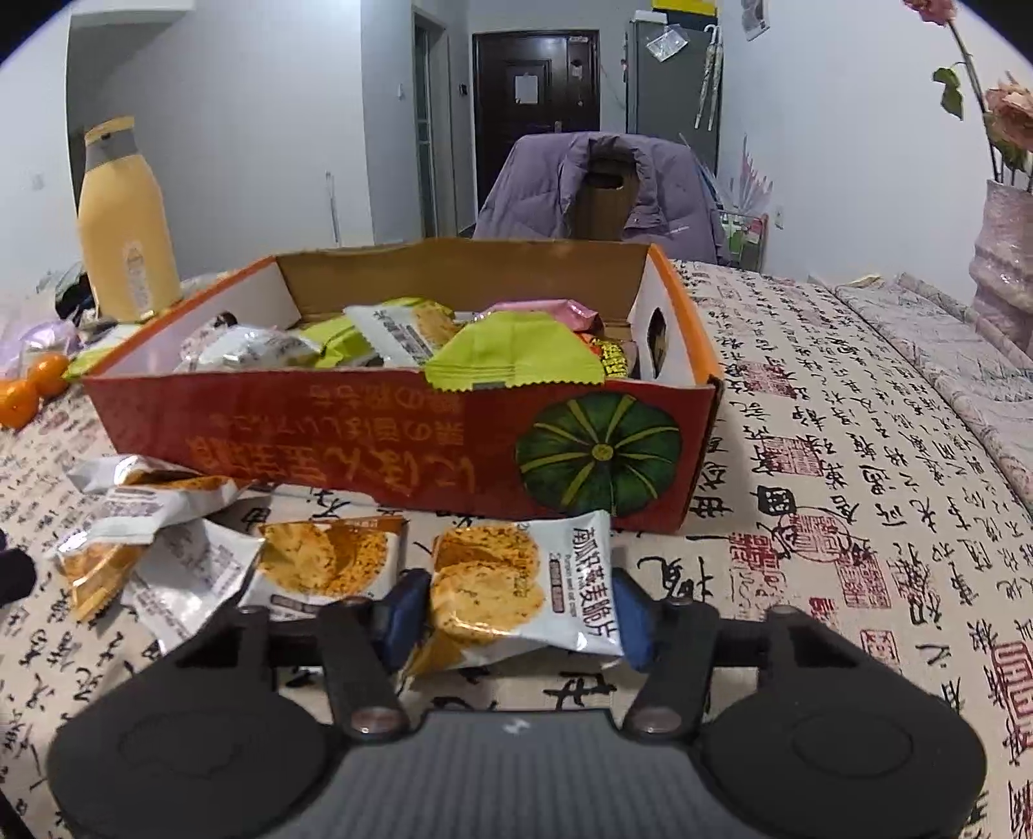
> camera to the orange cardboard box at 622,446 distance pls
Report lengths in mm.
165mm
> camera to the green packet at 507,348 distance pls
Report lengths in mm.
158mm
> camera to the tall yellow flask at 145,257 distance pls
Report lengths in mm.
460mm
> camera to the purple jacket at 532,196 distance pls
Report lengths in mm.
1009mm
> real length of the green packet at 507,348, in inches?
2.0in
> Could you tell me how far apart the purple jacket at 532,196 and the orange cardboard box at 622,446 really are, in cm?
105.3cm
